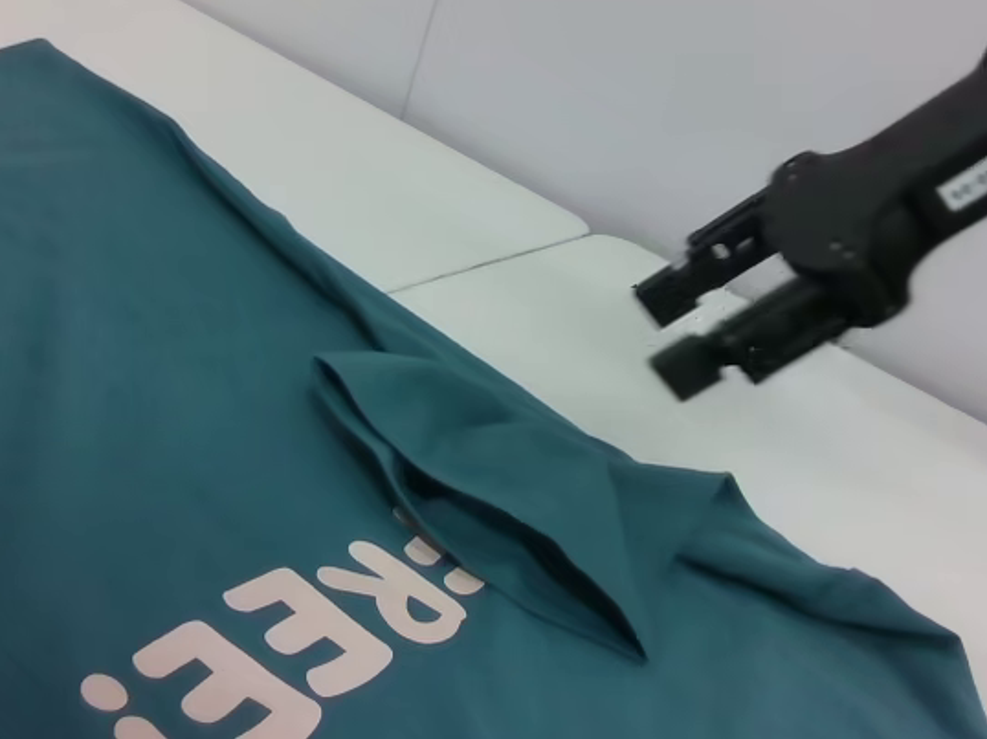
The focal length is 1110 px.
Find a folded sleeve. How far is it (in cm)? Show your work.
Position in the image: (512, 485)
Edges: (334, 419), (666, 562)
Apparent size = sqrt((666 - 334)^2 + (562 - 419)^2) = 361 px
Actual size ≈ 14.7 cm
Depth = focal length * actual size / apparent size = 1110 * 14.7 / 361 = 45.2 cm
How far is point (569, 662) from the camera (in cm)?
38.4
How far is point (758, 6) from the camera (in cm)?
74.3
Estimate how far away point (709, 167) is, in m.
0.788
